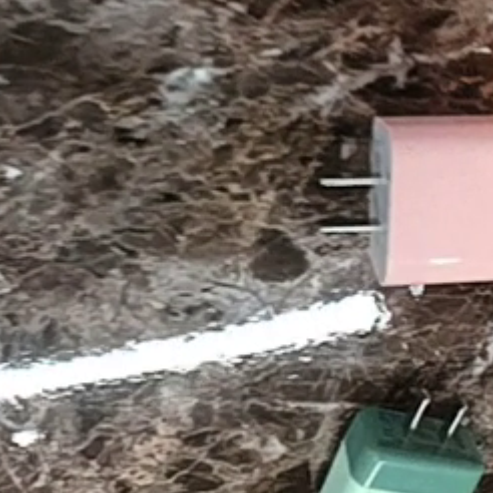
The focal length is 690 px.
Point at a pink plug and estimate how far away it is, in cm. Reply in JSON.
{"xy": [459, 183], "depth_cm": 15.9}
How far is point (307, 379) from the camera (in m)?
0.20
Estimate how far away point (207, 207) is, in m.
0.19
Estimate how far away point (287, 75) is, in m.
0.18
